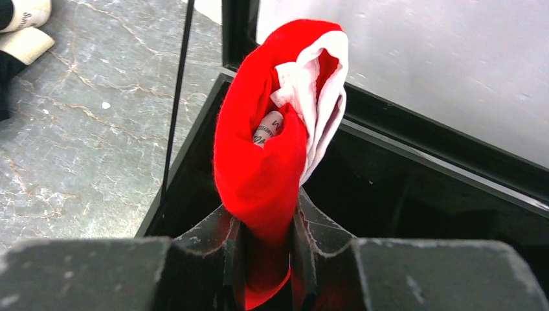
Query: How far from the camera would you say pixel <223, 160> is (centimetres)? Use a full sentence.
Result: Pixel <223, 160> has a depth from the camera of 8.9 centimetres.
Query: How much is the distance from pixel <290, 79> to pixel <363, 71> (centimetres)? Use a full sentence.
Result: The real-world distance between pixel <290, 79> and pixel <363, 71> is approximately 19.3 centimetres.
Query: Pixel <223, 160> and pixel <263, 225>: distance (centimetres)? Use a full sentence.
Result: The vector from pixel <223, 160> to pixel <263, 225> has a length of 2.7 centimetres.
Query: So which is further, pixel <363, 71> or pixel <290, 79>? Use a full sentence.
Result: Of pixel <363, 71> and pixel <290, 79>, the one with the larger depth is pixel <363, 71>.
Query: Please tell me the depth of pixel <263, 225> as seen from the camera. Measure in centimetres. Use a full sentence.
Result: Pixel <263, 225> appears at a camera distance of 9.7 centimetres.
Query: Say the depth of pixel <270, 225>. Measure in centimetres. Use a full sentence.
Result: In this image, the depth of pixel <270, 225> is roughly 9.7 centimetres.
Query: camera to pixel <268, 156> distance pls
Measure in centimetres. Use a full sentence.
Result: Pixel <268, 156> sits 8.7 centimetres from the camera.
